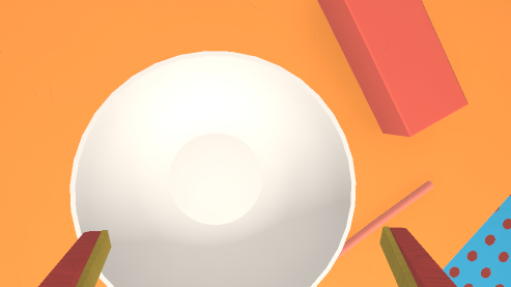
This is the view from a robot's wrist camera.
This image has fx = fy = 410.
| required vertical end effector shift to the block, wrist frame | Up: 2.4 cm |
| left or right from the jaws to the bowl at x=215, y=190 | Left |
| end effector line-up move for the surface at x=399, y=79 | Right: 10.6 cm, up: 0.5 cm |
